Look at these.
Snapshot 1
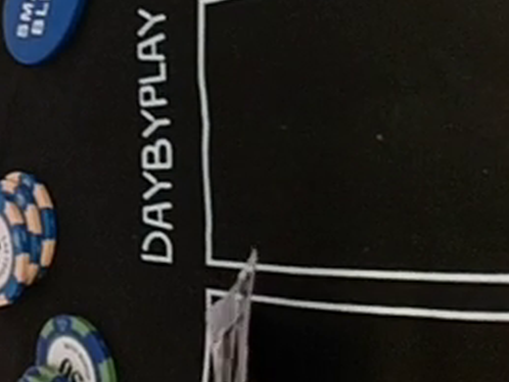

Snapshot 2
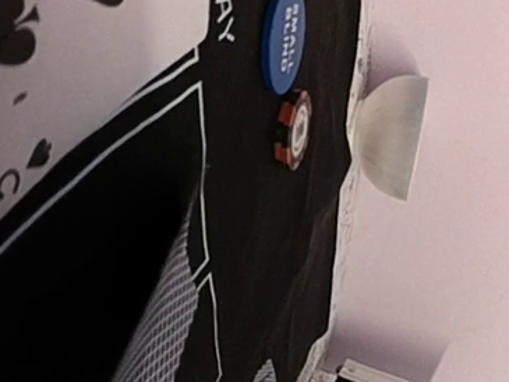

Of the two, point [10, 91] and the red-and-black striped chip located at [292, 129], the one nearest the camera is point [10, 91].
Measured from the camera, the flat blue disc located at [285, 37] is 19 centimetres away.
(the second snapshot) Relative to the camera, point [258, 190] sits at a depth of 21 centimetres.
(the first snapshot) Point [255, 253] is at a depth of 16 centimetres.
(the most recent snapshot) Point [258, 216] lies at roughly 21 centimetres from the camera.
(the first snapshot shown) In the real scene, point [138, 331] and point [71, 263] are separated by 4 centimetres, point to point.
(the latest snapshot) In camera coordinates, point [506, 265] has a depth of 54 centimetres.
